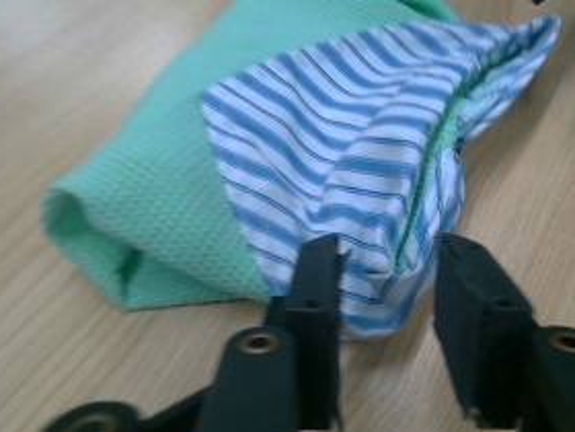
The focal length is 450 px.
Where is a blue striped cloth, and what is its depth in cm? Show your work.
Location: (343, 122)
Edges: (247, 70), (462, 182)
Apparent span = sqrt((462 - 247)^2 + (182 - 70)^2) = 242 px
Actual span: about 7.9 cm
Depth = focal length * actual span / apparent span = 450 * 7.9 / 242 = 14.7 cm
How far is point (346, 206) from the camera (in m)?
0.12
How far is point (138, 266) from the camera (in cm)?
14.6
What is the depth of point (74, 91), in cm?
19.9
